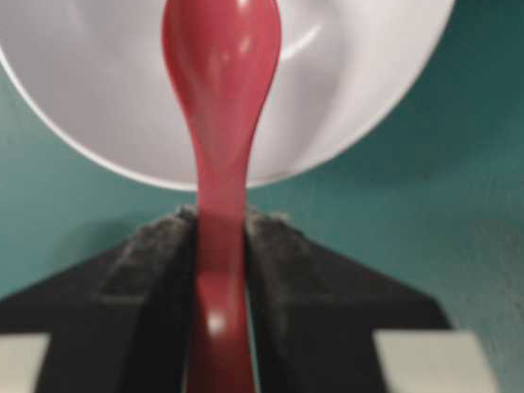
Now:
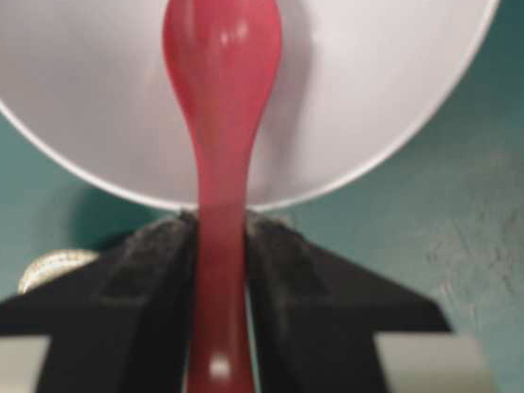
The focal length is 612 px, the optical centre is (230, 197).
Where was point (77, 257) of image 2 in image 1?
hidden
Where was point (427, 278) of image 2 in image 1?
hidden
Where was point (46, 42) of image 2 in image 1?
[91, 95]
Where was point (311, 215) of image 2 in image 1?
hidden
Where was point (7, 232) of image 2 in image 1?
hidden
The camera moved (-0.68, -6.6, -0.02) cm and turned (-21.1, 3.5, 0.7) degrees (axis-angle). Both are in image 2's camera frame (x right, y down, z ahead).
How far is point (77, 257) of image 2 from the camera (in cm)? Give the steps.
Same point in image 1: hidden, so can't triangulate
Depth ≈ 24.0 cm
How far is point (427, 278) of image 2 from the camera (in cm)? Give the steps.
Same point in image 1: hidden, so can't triangulate
Depth ≈ 26.0 cm
